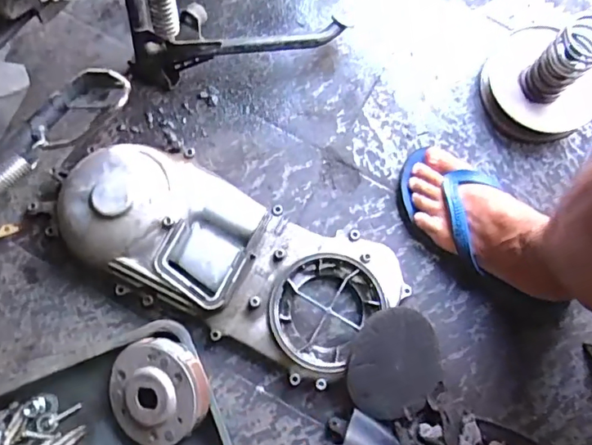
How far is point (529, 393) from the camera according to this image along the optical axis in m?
0.612

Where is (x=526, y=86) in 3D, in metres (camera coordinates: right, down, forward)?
(0.308, -0.182, 0.672)

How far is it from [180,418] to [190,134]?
35.2 cm

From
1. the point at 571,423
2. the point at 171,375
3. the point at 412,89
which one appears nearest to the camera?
the point at 171,375

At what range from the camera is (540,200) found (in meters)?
0.664

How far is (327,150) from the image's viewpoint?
67.2 centimetres

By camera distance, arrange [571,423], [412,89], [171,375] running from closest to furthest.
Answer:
[171,375] → [571,423] → [412,89]

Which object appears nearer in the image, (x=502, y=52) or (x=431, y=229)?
(x=431, y=229)

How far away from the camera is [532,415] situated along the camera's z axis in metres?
0.604

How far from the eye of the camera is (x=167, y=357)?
0.544m

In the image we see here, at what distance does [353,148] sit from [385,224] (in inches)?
4.39

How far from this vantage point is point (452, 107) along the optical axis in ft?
2.261

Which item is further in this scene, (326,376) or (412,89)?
(412,89)

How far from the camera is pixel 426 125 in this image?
684 millimetres

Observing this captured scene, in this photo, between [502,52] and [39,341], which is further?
[502,52]

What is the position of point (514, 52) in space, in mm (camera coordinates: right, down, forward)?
(301, -234, 692)

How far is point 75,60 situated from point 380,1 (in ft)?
1.430

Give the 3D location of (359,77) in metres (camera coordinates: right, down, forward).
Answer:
(0.088, -0.201, 0.696)

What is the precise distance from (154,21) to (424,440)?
0.553 meters

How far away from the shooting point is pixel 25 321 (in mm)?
611

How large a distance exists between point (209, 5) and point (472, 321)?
0.557 meters

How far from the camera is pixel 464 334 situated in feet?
2.048

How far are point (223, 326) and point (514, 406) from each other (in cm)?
36.4
